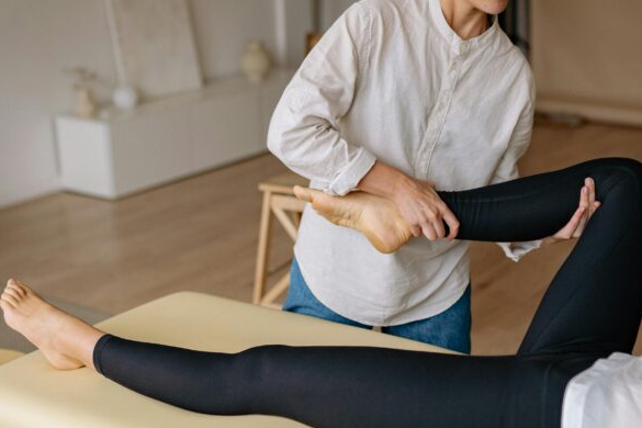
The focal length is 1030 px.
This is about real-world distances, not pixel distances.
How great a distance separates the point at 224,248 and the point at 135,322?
195 centimetres

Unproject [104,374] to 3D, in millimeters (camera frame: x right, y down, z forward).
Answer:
(-337, 251, 1612)

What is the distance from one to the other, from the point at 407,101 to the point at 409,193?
17 centimetres

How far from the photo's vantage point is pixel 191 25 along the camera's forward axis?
506 cm

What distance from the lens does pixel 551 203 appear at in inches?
65.2

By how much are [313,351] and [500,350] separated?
1.50m

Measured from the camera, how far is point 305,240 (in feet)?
6.08

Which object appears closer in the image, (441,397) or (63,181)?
(441,397)

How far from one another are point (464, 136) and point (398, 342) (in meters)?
0.37

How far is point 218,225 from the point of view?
4.05 m

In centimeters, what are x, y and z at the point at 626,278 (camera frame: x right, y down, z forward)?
(46, 10, 153)

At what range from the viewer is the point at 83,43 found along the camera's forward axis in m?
4.61

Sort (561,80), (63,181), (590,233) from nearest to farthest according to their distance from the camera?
(590,233) → (63,181) → (561,80)

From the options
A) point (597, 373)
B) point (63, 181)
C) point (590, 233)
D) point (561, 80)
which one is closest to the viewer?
point (597, 373)

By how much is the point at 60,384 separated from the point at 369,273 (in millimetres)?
539

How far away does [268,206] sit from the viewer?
3001mm

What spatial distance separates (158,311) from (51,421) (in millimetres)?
392

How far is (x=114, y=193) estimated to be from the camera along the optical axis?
442 centimetres

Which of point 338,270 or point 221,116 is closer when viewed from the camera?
point 338,270

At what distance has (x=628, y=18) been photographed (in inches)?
227

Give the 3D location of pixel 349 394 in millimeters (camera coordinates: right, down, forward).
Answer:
(40, 250, 1418)

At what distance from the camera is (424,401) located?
137 cm
